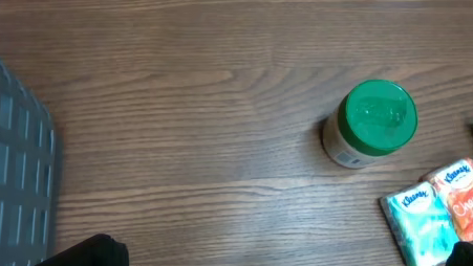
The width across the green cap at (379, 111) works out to 6.9 centimeters.
